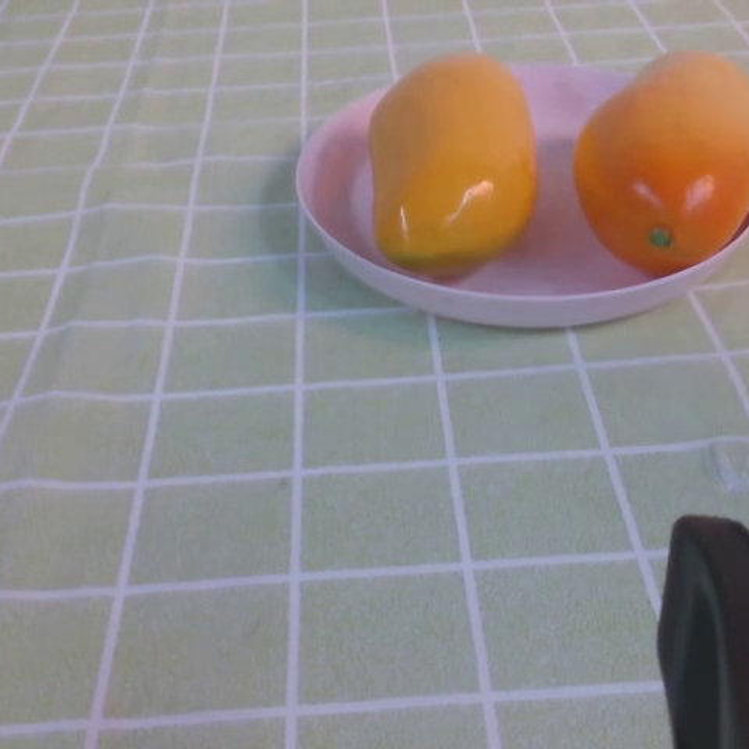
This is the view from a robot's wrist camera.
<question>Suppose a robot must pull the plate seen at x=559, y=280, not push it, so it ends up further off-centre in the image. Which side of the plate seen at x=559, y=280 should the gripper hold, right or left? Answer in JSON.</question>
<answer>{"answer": "right"}</answer>
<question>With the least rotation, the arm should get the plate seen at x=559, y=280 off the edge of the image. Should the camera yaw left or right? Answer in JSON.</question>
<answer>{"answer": "left"}</answer>
